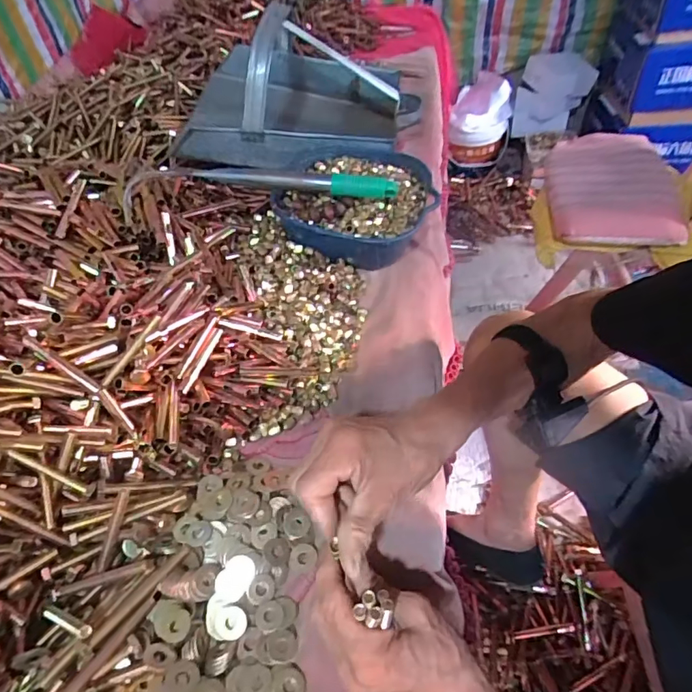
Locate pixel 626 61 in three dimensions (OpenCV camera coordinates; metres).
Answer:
(0.829, -0.843, 1.447)

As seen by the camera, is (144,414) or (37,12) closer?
(144,414)

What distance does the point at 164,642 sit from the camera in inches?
15.37

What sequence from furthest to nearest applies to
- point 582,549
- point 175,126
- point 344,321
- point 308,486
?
point 175,126 > point 582,549 > point 344,321 > point 308,486

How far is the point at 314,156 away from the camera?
2.576 ft

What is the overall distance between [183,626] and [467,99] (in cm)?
167.1

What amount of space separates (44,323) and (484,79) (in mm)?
1614

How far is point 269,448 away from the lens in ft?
1.716

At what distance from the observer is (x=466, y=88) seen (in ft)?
5.418

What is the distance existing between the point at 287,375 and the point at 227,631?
253mm

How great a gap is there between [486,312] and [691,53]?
2.897ft

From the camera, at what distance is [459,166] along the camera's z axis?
5.517 ft

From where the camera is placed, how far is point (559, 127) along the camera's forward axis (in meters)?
1.669

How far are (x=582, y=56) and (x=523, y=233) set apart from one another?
2.318ft

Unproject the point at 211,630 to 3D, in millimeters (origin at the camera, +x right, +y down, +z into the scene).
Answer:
(-111, 236, 405)

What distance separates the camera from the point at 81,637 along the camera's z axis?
362 millimetres

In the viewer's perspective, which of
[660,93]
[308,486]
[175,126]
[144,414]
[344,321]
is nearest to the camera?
[308,486]

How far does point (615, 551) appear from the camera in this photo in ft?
1.802

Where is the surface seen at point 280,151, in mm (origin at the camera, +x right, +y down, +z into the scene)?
(-108, -321, 805)

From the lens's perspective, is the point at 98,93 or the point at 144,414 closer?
the point at 144,414

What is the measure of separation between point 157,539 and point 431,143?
91.0 cm

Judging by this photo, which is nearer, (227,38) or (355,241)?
(355,241)

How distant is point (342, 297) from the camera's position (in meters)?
0.653
